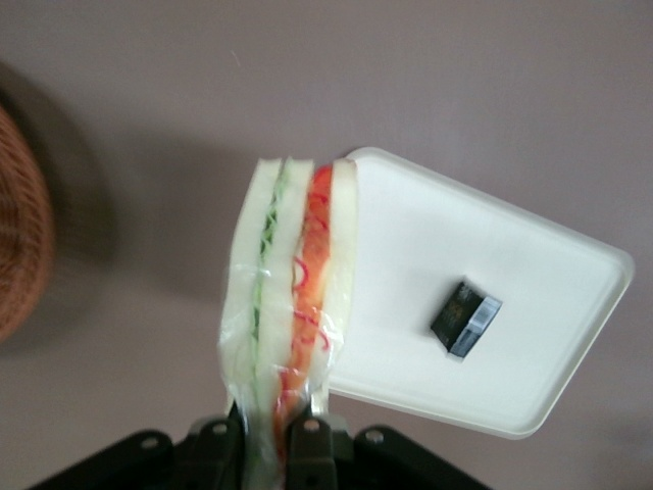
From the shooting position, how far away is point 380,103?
1.264 ft

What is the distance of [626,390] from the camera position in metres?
0.538

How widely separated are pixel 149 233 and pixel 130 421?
227mm

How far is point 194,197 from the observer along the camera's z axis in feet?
1.272

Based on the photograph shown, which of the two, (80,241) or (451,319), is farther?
(451,319)

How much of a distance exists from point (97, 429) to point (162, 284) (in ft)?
0.644

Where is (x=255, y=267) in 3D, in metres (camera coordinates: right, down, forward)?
(-0.026, 0.006, 0.139)

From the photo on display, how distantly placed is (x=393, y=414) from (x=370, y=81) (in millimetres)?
392

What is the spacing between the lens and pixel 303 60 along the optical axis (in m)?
0.365

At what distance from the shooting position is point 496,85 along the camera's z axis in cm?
39.5

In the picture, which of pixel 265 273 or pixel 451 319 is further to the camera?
pixel 451 319

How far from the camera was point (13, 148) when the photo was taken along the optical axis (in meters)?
0.302

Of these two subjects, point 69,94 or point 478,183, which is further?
point 478,183

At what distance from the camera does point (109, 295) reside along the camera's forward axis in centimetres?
40.4

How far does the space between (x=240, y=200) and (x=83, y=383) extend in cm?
26.7

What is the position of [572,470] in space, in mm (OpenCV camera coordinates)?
(352, 318, 570)

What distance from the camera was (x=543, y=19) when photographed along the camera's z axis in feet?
1.255

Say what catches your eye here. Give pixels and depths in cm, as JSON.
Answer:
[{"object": "basket", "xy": [19, 226], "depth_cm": 34.8}, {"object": "tray", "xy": [407, 245], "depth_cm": 43.2}, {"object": "sandwich", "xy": [292, 296], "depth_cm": 13.3}]
